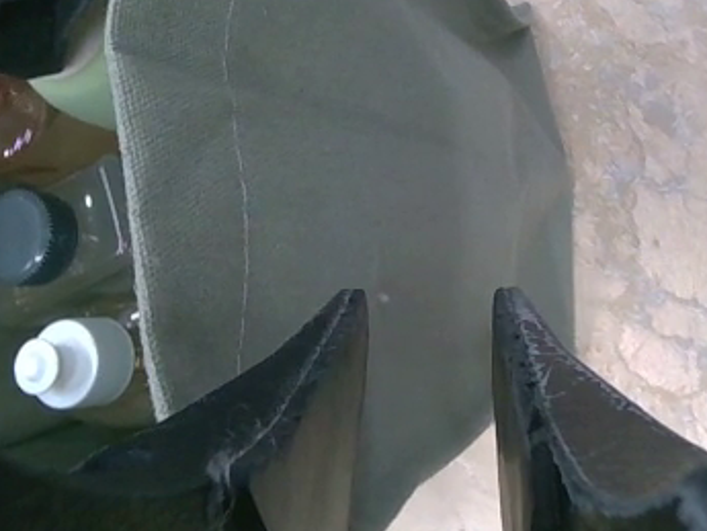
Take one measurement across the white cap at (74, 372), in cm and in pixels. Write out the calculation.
Real size ≈ 2.9 cm
Endpoints: (74, 320), (74, 406)
Apparent size = 406 - 320 = 86 px
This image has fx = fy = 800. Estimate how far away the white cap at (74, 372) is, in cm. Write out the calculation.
Distance from the camera = focal length × real size / apparent size = 800 × 2.9 / 86 = 27.0 cm
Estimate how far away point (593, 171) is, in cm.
41.4
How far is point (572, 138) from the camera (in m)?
0.419
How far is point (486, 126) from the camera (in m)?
0.296
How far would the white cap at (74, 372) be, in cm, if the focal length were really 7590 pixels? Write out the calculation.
Distance from the camera = focal length × real size / apparent size = 7590 × 2.9 / 86 = 255.9 cm
